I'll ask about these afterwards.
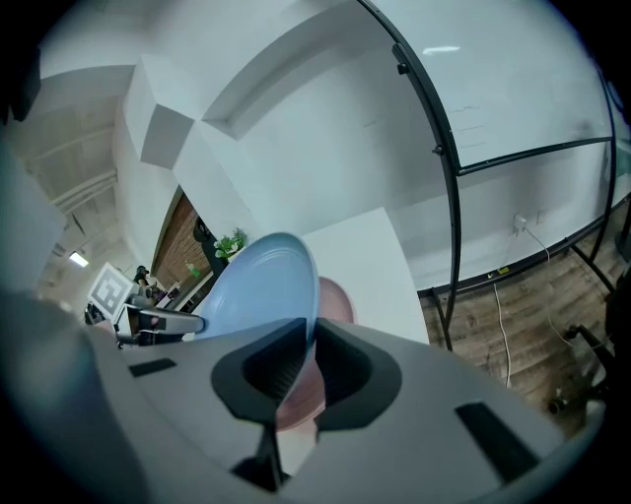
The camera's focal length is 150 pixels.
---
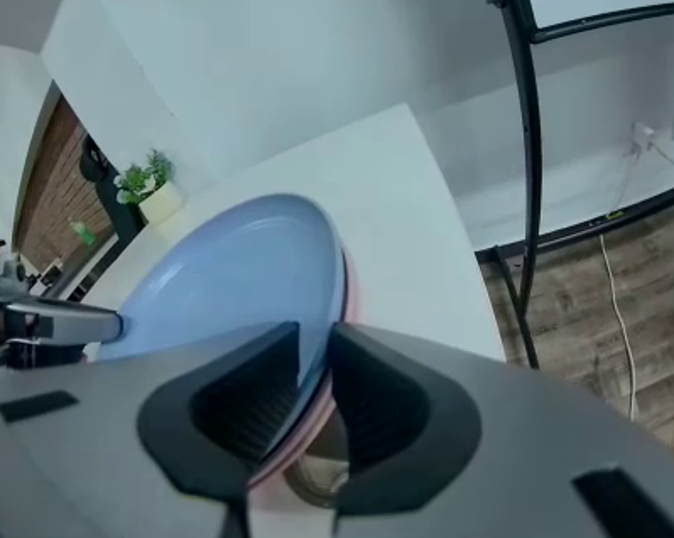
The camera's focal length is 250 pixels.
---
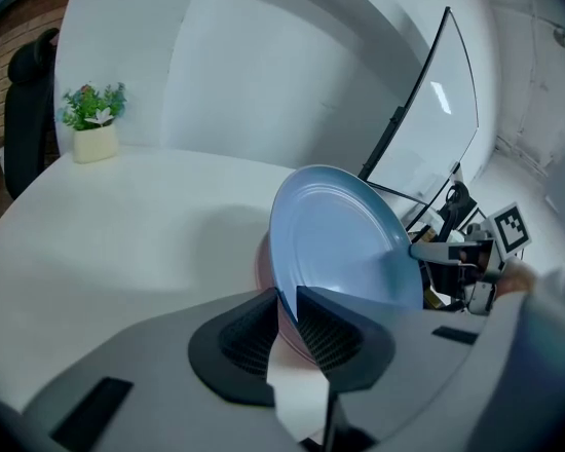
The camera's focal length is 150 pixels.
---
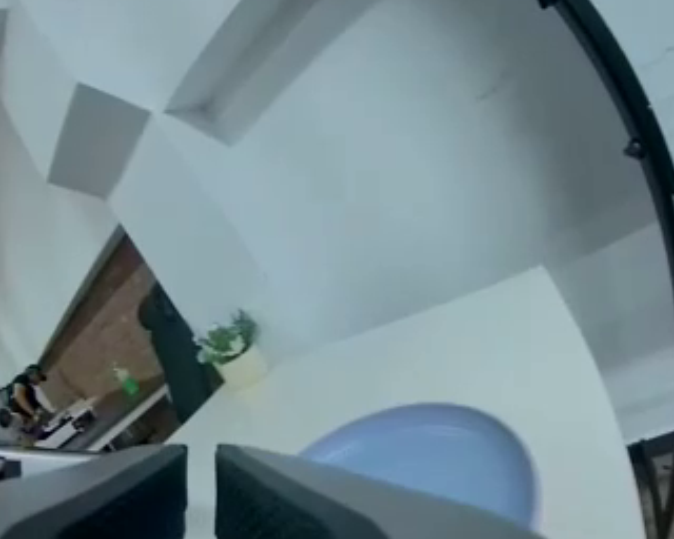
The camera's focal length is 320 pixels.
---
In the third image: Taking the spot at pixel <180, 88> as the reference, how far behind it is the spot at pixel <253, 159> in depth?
33.8 cm
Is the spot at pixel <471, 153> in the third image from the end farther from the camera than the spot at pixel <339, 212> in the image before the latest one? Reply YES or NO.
YES
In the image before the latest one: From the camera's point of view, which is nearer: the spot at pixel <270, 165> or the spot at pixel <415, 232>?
the spot at pixel <270, 165>
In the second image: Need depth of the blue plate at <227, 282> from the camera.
20.6 cm
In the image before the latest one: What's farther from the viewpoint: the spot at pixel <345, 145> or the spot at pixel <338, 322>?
the spot at pixel <345, 145>
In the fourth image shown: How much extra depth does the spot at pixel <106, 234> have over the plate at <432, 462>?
72.7 cm
